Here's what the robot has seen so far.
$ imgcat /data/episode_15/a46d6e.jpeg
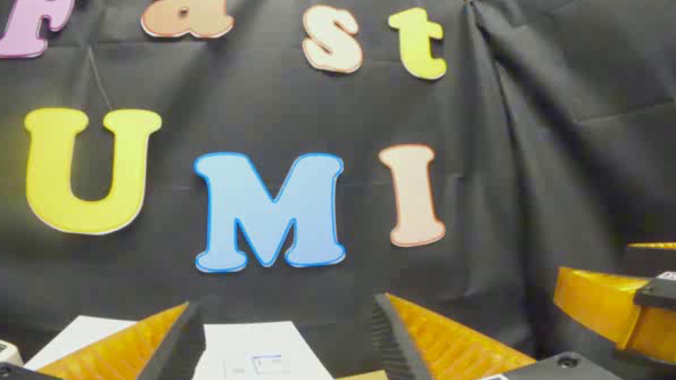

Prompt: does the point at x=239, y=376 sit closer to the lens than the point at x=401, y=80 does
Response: yes

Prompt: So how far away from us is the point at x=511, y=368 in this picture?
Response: About 92 millimetres from the camera.

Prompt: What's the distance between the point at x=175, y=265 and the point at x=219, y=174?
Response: Approximately 267 millimetres.

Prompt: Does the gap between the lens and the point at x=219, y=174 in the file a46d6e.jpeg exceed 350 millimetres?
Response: yes

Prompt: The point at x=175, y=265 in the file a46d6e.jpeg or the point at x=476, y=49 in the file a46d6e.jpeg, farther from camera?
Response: The point at x=476, y=49 in the file a46d6e.jpeg is further.

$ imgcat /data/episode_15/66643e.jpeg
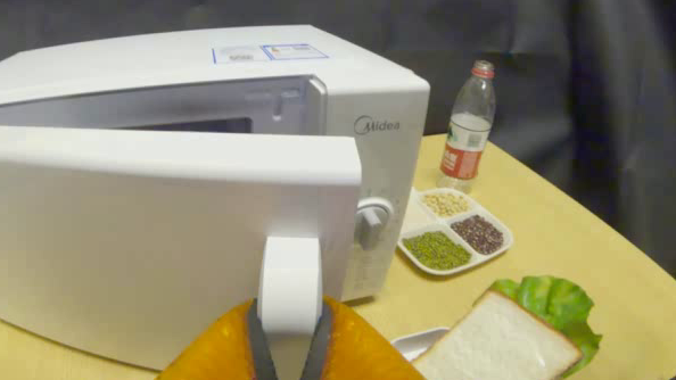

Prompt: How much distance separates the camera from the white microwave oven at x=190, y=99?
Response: I'd estimate 213 millimetres.

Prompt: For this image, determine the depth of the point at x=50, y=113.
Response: 178 millimetres or so.

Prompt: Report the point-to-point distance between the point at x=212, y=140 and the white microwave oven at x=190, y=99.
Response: Straight line: 95 millimetres.

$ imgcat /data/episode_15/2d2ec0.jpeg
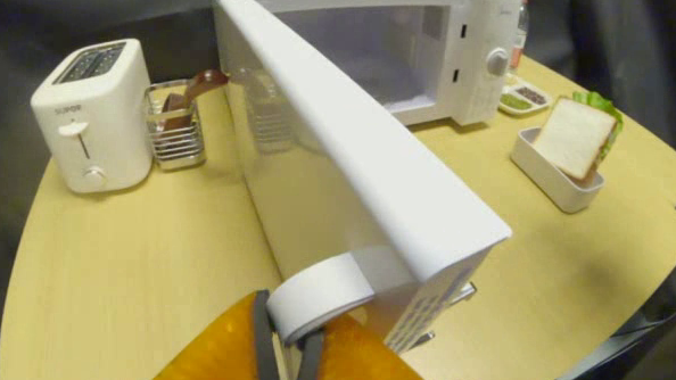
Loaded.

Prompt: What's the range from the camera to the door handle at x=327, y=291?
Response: 127 millimetres, roughly.

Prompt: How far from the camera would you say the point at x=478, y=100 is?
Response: It's 579 millimetres away.

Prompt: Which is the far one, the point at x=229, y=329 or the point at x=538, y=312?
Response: That would be the point at x=538, y=312.

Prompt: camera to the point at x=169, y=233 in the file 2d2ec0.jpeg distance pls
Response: It's 411 millimetres away.

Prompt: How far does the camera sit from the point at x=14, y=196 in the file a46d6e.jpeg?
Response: Depth: 593 millimetres.

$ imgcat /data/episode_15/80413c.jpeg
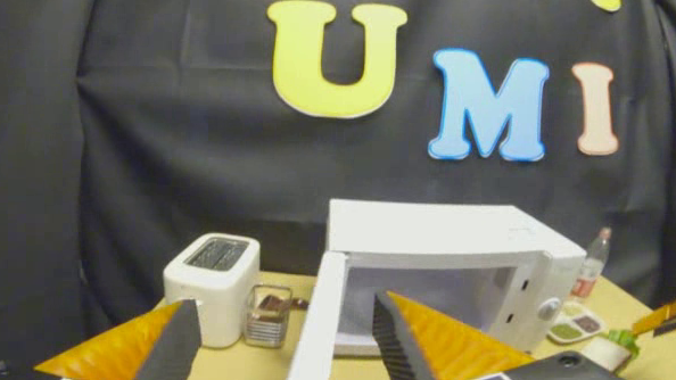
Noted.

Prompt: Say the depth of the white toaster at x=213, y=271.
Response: The depth is 581 millimetres.

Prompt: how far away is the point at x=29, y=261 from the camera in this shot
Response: Somewhere near 615 millimetres.

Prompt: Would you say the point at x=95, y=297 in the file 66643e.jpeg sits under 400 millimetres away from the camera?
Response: yes

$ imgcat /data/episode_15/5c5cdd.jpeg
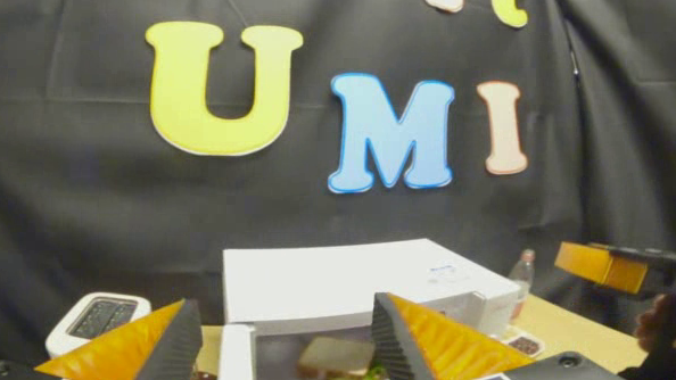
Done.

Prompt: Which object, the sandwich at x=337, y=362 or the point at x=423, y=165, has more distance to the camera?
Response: The more distant is the point at x=423, y=165.

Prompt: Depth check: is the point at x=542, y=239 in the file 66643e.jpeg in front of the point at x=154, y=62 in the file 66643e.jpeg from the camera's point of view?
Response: no

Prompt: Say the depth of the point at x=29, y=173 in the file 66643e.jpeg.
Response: Depth: 117 millimetres.

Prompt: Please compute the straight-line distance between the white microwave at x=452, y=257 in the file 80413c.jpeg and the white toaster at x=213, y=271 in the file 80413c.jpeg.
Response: 387 millimetres or so.

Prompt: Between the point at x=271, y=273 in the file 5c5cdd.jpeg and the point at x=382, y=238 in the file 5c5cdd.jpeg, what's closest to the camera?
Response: Going with the point at x=271, y=273 in the file 5c5cdd.jpeg.

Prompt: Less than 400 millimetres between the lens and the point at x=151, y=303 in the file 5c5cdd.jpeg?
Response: no

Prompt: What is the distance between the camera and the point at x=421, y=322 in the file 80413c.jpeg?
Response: Around 135 millimetres.

